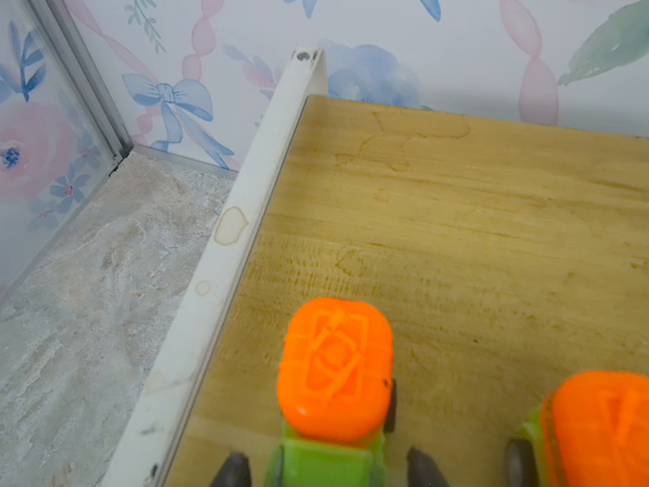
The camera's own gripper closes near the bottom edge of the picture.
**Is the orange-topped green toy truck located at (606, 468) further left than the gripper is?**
no

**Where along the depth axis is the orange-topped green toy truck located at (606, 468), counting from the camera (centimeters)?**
approximately 8 cm

